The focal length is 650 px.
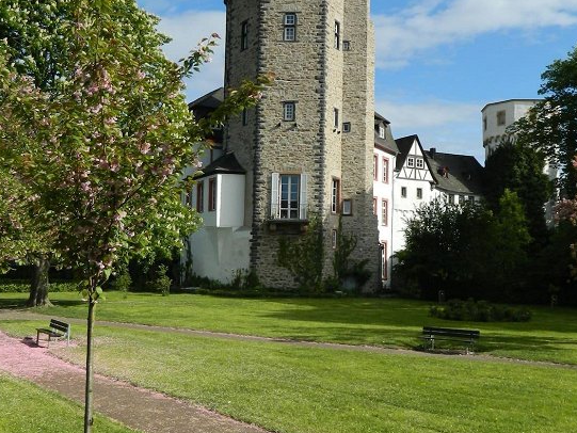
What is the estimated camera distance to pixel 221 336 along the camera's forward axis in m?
20.7

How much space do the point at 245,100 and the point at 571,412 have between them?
8.63 metres

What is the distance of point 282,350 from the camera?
58.4 ft

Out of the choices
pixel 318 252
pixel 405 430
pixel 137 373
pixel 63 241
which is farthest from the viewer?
pixel 318 252

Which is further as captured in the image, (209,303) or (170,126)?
(209,303)

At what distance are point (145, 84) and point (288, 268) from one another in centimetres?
3360

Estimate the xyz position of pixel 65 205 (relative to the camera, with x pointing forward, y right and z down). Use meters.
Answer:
(6.21, -2.15, -0.11)

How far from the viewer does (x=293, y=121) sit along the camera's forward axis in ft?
132

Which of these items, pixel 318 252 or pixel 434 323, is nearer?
pixel 434 323

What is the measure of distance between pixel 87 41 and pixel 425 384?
10.2m

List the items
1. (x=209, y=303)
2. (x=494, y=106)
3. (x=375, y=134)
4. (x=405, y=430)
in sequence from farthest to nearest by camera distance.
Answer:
(x=494, y=106)
(x=375, y=134)
(x=209, y=303)
(x=405, y=430)

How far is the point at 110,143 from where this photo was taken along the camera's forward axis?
6209mm

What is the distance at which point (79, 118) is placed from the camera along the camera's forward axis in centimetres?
620

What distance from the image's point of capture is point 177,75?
670 centimetres

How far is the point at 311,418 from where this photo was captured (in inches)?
411

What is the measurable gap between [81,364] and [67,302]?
1858 cm

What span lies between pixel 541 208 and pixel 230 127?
108 feet

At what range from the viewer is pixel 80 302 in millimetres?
33555

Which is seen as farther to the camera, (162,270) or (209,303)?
(162,270)

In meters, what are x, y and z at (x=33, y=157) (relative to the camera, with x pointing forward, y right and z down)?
(6.23, -2.47, -0.57)

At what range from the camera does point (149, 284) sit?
4255 cm

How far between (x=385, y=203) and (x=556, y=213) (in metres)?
27.4

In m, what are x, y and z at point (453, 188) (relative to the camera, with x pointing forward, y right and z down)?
(68.82, 17.54, -2.99)
